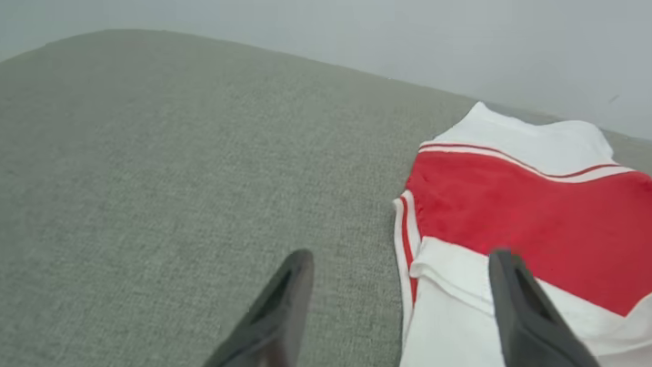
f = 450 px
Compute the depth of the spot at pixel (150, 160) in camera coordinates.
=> It's 25.2 centimetres away.
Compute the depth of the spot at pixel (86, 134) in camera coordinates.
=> It's 27.1 centimetres away.
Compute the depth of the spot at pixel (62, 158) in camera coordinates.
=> It's 25.0 centimetres away.
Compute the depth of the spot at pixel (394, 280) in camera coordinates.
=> It's 19.3 centimetres away.
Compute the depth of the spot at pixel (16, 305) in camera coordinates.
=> It's 17.6 centimetres away.
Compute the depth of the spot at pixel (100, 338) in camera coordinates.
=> It's 16.7 centimetres away.
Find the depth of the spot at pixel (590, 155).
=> The spot at pixel (590, 155) sits about 28.8 centimetres away.
